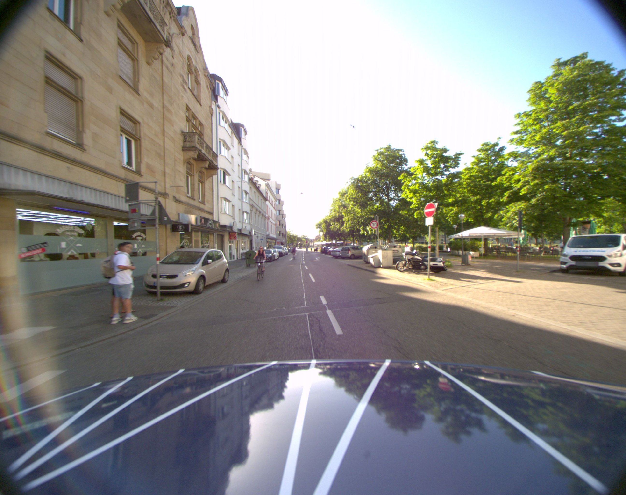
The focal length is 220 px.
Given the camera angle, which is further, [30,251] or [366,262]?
[366,262]

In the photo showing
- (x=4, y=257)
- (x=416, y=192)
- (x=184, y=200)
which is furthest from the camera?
(x=184, y=200)

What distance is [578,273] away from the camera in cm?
1031

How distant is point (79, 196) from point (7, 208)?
6.49 feet

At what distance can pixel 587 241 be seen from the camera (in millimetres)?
11481

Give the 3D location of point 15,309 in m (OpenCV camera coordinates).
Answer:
(-8.06, 1.60, 5.93)

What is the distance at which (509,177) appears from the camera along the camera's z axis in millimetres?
18328

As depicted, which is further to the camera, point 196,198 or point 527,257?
point 527,257

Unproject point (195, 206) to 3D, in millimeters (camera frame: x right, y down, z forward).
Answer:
(-8760, -3240, 16244)

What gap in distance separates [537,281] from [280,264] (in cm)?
1867

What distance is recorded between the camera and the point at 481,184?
71.0 ft

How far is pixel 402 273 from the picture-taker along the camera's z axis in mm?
11261

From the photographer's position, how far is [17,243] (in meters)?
6.15

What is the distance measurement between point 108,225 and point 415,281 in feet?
41.9

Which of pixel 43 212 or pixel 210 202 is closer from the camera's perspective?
pixel 43 212

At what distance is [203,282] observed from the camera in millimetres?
7974

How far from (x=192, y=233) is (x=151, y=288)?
7593 mm

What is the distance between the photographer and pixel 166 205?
12646 millimetres

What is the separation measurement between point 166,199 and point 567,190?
2853cm

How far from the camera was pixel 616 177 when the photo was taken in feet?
51.9

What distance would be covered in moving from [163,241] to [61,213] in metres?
5.35

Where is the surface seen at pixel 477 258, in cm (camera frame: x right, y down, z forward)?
(1361, 69, 1830)

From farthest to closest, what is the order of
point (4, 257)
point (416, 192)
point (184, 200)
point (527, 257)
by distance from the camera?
point (527, 257), point (184, 200), point (416, 192), point (4, 257)
